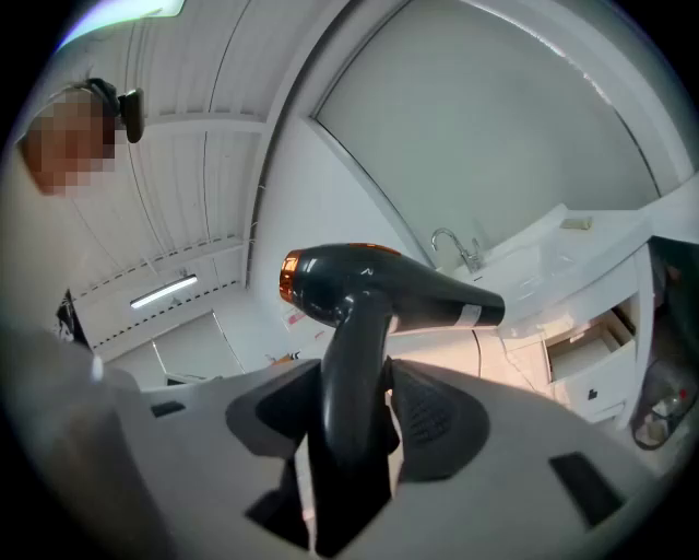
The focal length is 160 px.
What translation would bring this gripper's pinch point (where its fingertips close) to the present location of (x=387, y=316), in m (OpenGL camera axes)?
(0.031, 0.026, -0.006)

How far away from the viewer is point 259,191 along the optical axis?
192.5 centimetres

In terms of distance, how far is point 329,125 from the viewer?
111.3 cm

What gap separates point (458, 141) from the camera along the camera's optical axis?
2.066 feet

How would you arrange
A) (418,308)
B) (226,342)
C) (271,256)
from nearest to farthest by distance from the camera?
(418,308)
(271,256)
(226,342)

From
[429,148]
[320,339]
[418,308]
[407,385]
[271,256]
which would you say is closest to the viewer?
[407,385]

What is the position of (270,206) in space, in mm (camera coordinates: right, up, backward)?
(-1025, 899, -1847)

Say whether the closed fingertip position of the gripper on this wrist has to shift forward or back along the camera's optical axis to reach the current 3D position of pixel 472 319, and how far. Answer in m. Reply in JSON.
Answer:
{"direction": "forward", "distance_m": 0.029}

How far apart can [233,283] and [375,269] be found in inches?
189.02

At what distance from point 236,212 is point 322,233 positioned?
1.747m

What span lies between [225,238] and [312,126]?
2301 mm

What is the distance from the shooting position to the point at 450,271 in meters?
0.768

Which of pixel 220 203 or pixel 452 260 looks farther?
pixel 220 203

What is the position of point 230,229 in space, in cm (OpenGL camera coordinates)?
(-196.1, 79.1, -226.2)

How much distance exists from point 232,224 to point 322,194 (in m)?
1.952

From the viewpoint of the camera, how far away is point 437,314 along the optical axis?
127mm

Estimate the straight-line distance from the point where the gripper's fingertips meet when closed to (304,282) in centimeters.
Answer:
6.2

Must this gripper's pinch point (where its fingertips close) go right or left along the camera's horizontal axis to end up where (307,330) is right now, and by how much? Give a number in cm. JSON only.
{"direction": "left", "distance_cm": 33.3}

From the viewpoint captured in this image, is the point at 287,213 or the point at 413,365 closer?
the point at 413,365

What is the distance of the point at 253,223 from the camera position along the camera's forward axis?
2.310m

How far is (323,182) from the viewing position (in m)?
1.157

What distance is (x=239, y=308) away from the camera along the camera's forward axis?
143.08 inches

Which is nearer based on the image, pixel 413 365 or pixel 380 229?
pixel 413 365

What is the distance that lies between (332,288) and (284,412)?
8.6 centimetres

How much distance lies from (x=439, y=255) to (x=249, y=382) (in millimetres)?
1047

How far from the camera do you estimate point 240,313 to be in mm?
3612

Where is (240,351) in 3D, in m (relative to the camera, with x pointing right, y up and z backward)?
(-2.629, -1.735, -3.275)
